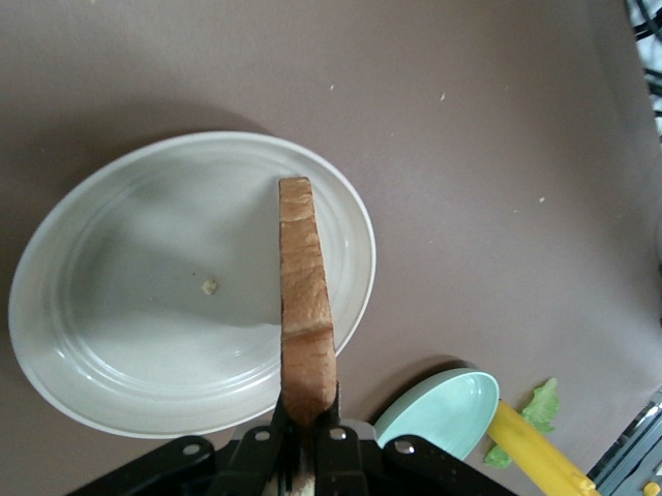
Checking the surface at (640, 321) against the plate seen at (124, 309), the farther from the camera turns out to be the surface at (640, 321).
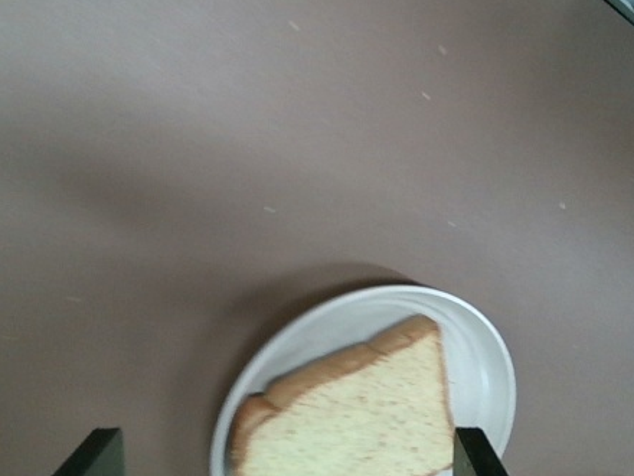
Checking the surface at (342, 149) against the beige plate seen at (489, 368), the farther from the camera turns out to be the beige plate seen at (489, 368).
